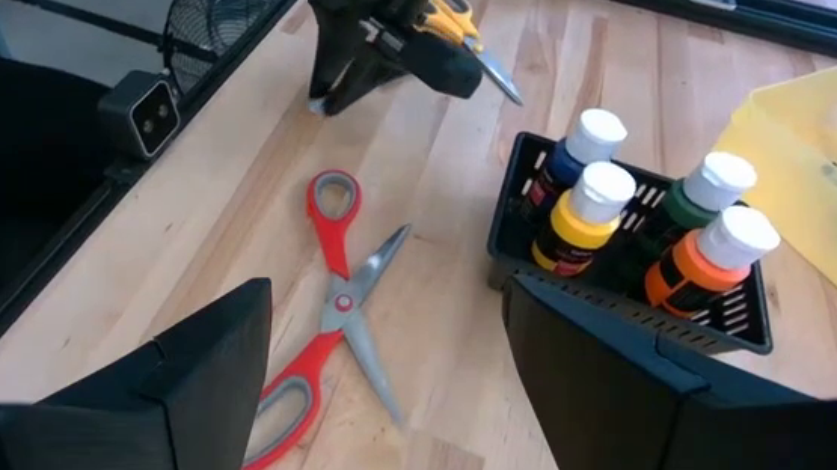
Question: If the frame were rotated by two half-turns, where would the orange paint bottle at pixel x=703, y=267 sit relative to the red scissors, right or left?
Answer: right

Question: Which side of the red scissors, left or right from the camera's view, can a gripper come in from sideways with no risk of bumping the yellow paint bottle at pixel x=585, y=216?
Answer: left

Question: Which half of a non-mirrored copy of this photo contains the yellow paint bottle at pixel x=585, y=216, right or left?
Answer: right

